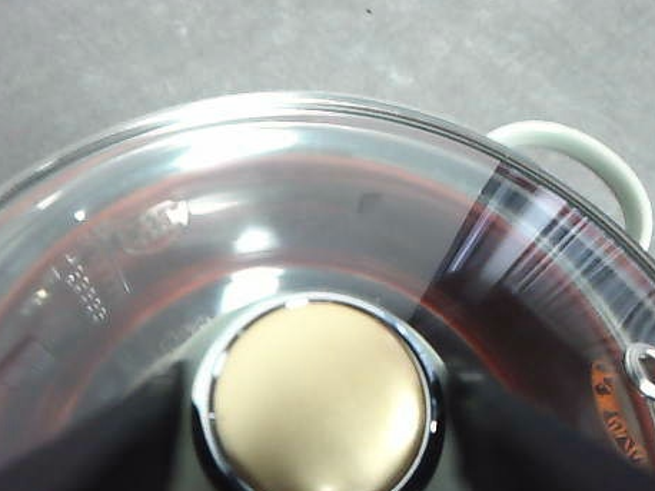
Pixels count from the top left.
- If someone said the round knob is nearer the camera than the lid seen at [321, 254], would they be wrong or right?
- Right
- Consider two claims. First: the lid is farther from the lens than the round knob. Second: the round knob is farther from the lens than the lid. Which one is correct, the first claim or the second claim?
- The first claim
